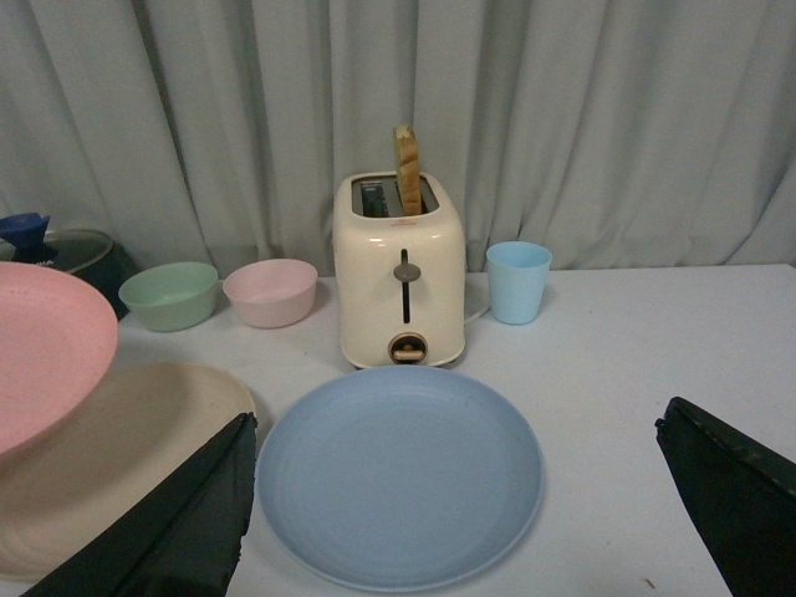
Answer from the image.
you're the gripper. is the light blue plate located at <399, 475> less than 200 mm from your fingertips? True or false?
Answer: false
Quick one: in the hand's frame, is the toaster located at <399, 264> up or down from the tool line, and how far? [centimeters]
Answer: down: 12.6 cm
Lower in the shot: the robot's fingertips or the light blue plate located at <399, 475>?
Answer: the light blue plate located at <399, 475>
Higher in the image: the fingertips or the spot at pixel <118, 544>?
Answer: the fingertips
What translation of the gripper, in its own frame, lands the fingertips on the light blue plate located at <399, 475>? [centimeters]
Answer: left: 0.8 cm, then down: 25.4 cm, then forward: 20.5 cm
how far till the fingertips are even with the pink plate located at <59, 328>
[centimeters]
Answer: 27.6 cm
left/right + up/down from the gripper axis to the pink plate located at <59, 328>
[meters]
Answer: left: 0.300 m, then down: 0.159 m
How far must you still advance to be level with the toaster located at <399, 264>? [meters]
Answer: 0.336 m
